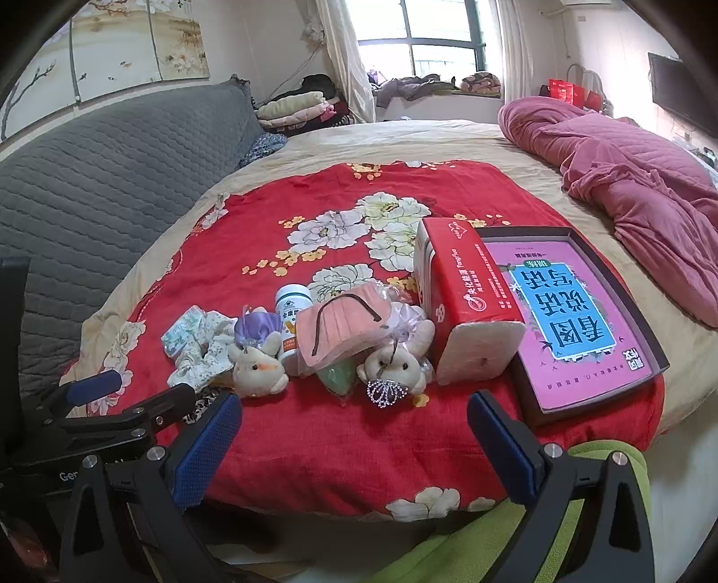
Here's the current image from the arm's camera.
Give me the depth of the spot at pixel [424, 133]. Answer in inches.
44.5 in
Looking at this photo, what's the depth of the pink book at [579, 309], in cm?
27.9 cm
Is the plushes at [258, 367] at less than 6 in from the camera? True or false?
false
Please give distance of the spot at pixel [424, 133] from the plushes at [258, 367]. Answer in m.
1.366 m
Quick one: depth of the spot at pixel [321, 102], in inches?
59.8 in
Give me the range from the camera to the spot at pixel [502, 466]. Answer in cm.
7.7 cm
